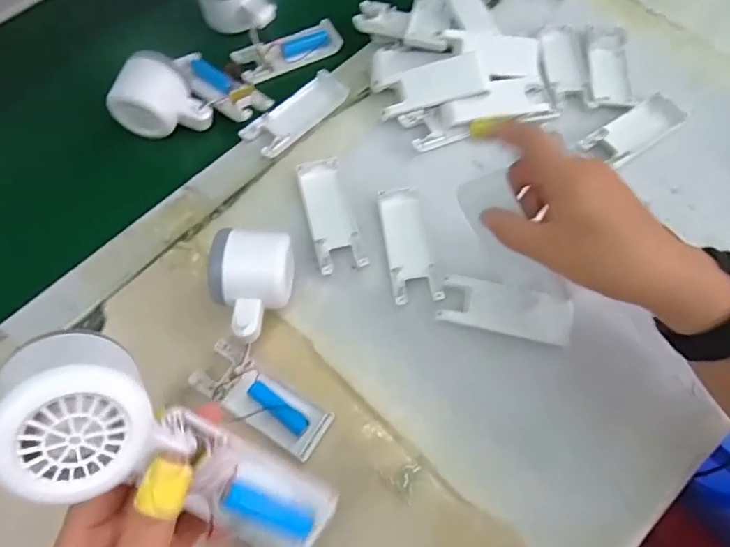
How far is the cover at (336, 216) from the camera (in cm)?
44.5
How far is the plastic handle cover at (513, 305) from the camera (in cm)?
40.6
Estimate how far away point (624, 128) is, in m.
0.47
